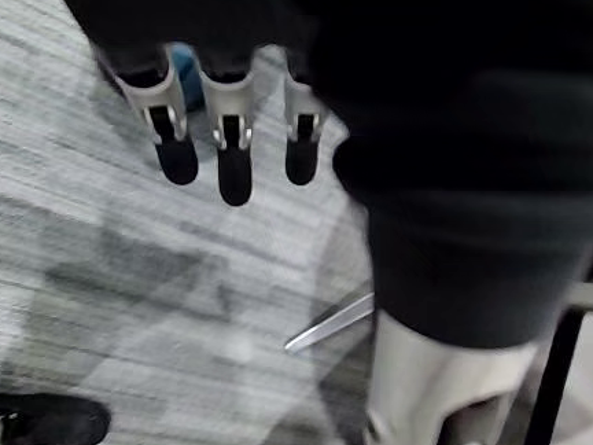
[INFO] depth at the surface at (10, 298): 19 inches
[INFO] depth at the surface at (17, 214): 20 inches
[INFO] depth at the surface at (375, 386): 3 inches
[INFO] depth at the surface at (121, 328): 21 inches
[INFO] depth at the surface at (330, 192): 27 inches
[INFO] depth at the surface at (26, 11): 20 inches
